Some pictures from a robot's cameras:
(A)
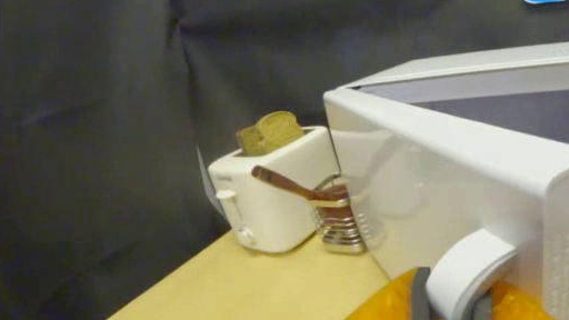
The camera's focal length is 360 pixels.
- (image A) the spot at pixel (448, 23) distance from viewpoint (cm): 64.1
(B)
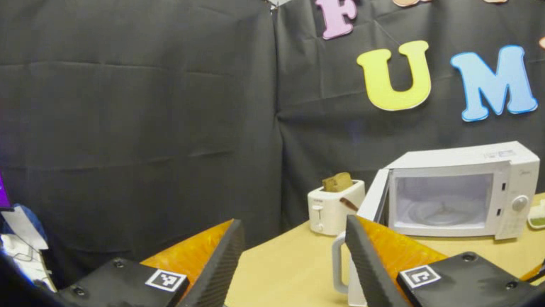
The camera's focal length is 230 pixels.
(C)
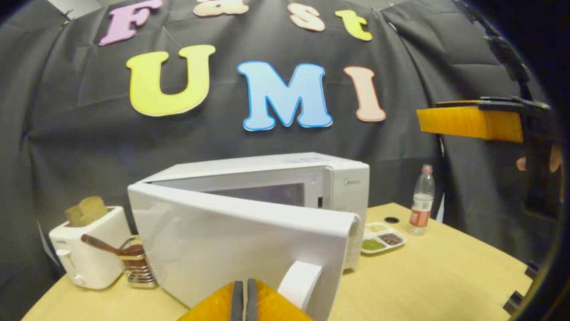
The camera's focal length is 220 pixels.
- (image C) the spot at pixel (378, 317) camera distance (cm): 25.8
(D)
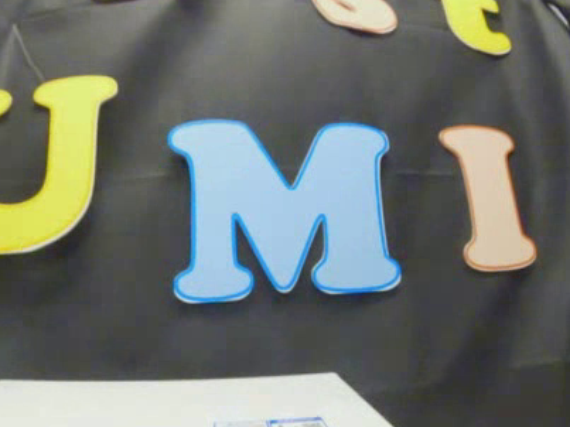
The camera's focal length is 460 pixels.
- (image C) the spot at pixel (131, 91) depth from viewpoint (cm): 61.1
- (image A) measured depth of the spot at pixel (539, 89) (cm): 28.7
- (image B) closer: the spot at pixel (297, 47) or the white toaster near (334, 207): white toaster near (334, 207)
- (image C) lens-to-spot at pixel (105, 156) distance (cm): 57.5
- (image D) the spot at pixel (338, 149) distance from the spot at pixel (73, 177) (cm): 43.4
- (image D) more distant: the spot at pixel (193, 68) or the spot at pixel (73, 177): spot at pixel (193, 68)
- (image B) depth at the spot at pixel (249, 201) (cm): 110.4
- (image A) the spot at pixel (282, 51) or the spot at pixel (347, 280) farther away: spot at pixel (282, 51)
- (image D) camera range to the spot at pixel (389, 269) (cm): 72.3
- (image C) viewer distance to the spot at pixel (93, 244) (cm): 24.7
